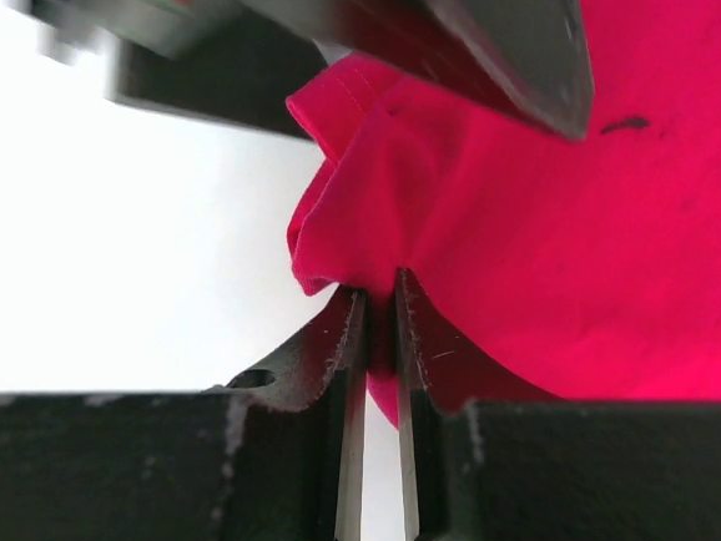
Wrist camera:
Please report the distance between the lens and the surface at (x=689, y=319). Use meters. roughly 0.188 m
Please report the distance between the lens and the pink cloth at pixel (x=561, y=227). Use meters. roughly 0.184 m
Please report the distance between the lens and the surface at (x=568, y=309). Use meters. roughly 0.185 m
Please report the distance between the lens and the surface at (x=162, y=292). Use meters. roughly 0.207 m
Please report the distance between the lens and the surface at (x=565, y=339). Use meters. roughly 0.184 m
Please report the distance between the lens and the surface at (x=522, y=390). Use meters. roughly 0.069 m
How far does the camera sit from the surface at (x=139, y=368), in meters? roughly 0.209 m
